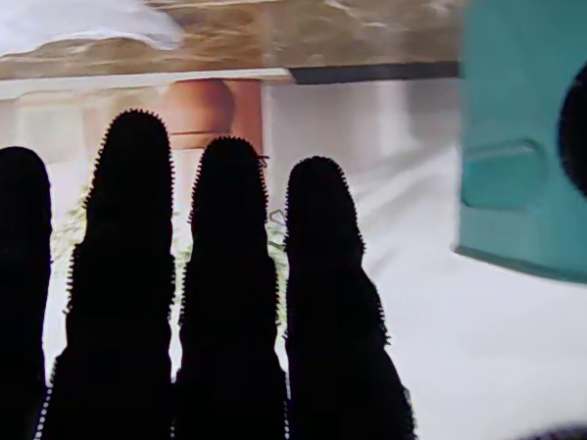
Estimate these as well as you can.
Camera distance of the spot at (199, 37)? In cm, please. 36.5 cm.
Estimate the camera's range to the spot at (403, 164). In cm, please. 57.2 cm.
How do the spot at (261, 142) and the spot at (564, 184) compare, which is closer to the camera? The spot at (564, 184).
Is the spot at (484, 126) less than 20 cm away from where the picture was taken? No.
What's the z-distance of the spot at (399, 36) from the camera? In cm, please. 38.9 cm.
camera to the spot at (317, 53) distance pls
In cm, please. 42.1 cm.
